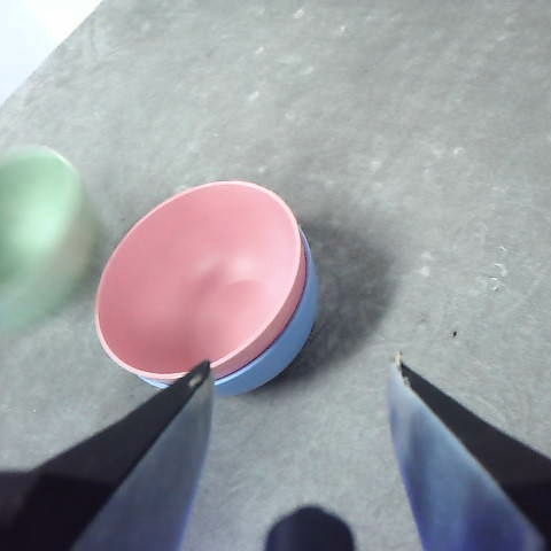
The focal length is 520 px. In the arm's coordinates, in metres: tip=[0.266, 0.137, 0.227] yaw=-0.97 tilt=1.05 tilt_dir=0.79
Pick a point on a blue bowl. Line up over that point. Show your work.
Blue bowl: pixel (278, 356)
Spot straight below the gripper: (411, 539)
Error right in the picture ≈ -0.062 m
Error up in the picture ≈ 0.095 m
Picture right, in the arm's axes = (cos(yaw), sin(yaw)) = (cos(-0.97), sin(-0.97)) = (0.565, -0.825)
Picture up, in the arm's axes = (-sin(yaw), cos(yaw)) = (0.825, 0.565)
Move = error right · picture right + error up · picture up = -0.062 · (0.565, -0.825) + 0.095 · (0.825, 0.565) = (0.043, 0.105) m
Goal = tip + move = (0.266, 0.137) + (0.043, 0.105) = (0.309, 0.242) m
Distance to move = √(0.043² + 0.105²) = 0.113 m
Lined up to begin with (within 0.02 m)? 0.113 ≥ 0.02, so no
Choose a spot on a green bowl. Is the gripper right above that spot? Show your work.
Green bowl: pixel (10, 241)
Spot straight below the gripper: (411, 539)
Error right in the picture ≈ -0.300 m
Error up in the picture ≈ 0.229 m
Picture right, in the arm's axes = (cos(yaw), sin(yaw)) = (cos(-0.97), sin(-0.97)) = (0.565, -0.825)
Picture up, in the arm's axes = (-sin(yaw), cos(yaw)) = (0.825, 0.565)
Move = error right · picture right + error up · picture up = -0.300 · (0.565, -0.825) + 0.229 · (0.825, 0.565) = (0.019, 0.377) m
Goal = tip + move = (0.266, 0.137) + (0.019, 0.377) = (0.285, 0.514) m
Distance to move = √(0.019² + 0.377²) = 0.377 m
Lined up (within 0.02 m)? 0.377 ≥ 0.02, so no
